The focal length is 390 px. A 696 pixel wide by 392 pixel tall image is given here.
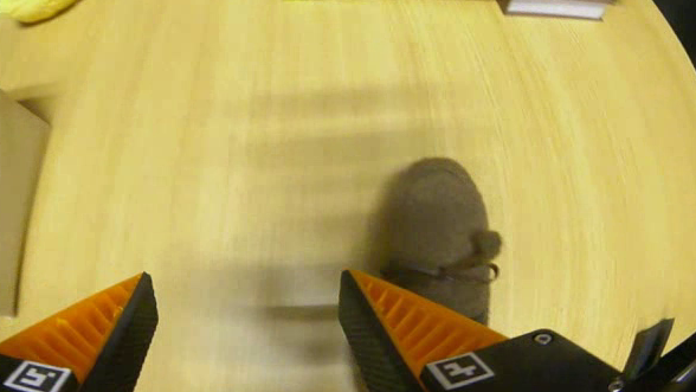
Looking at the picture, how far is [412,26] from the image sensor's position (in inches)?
14.56

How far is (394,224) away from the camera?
0.267 meters

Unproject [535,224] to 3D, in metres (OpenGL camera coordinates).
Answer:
(0.164, -0.035, -0.309)

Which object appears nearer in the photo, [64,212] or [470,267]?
[470,267]

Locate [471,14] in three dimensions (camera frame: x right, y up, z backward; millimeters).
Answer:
(151, 216, -375)

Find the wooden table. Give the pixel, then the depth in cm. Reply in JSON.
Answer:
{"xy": [240, 74], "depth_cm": 35.8}

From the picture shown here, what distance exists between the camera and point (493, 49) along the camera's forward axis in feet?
1.186

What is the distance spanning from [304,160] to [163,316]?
7.80 inches

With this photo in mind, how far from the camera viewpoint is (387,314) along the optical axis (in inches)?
4.98

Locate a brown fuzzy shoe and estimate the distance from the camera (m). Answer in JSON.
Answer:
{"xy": [440, 220], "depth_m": 0.251}

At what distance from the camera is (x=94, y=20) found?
0.394 m

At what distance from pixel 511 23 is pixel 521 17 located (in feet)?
0.067

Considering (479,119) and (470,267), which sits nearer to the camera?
(470,267)

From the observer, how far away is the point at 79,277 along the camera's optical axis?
11.60 inches

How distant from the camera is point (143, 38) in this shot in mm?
379

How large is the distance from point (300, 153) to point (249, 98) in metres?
0.083

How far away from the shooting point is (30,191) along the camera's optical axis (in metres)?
0.315

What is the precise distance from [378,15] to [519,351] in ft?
1.276

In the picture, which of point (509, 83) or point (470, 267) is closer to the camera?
point (470, 267)
